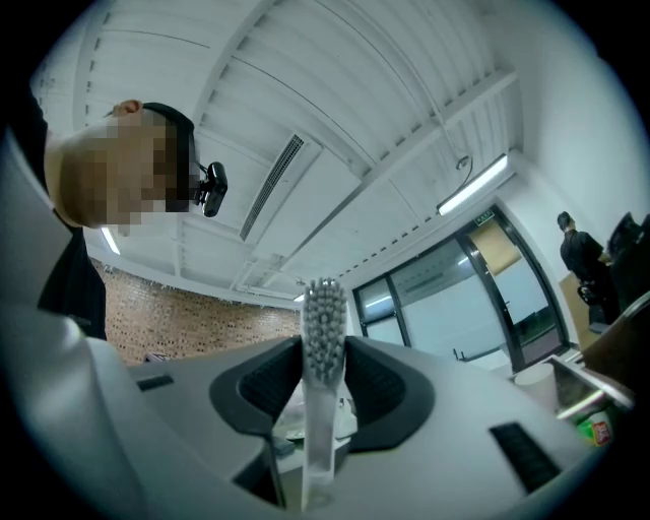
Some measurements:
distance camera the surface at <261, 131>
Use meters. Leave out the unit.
1.148
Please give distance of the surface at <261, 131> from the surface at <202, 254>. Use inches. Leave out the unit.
90.2
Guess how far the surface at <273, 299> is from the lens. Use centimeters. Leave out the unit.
378.3
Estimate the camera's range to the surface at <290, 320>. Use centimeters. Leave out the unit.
386.5
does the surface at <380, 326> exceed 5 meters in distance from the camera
No
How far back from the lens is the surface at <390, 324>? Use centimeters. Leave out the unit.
286.7
